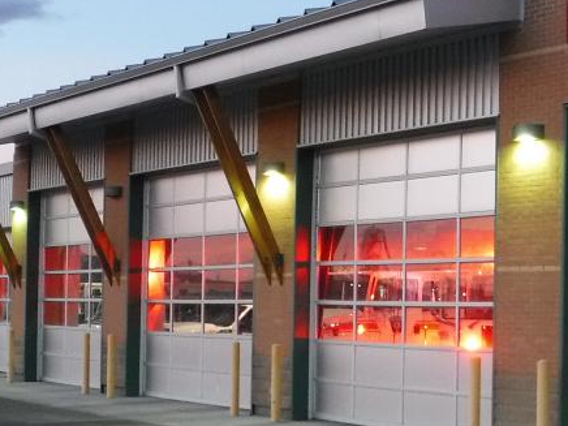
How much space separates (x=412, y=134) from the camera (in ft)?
53.6

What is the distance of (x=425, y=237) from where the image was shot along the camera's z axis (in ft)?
53.2

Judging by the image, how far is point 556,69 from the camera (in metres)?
13.7

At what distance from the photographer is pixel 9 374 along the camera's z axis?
26.3m

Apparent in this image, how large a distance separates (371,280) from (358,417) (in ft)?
7.03

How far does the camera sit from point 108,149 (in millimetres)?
23569

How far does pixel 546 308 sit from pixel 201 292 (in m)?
9.05

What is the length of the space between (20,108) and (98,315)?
4.70 meters

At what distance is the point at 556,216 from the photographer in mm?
13527

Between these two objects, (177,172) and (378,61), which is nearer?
(378,61)

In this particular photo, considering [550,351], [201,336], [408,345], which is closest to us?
[550,351]

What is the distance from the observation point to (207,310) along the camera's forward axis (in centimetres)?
2102

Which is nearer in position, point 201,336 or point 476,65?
point 476,65

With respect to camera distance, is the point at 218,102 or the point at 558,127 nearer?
the point at 558,127

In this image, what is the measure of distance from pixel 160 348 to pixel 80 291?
12.8 feet

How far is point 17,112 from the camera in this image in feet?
78.3

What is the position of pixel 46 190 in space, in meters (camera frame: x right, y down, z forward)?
(-5.50, -0.50, 26.60)

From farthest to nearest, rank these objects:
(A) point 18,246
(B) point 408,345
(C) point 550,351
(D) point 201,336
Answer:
1. (A) point 18,246
2. (D) point 201,336
3. (B) point 408,345
4. (C) point 550,351

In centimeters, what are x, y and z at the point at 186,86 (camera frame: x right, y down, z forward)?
(-155, -203, 1842)

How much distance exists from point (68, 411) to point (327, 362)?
16.1 feet

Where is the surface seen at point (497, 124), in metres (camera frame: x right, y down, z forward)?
(2.80, -1.16, 14.63)

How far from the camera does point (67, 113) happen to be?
22091 millimetres

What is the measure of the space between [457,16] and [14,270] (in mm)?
16006
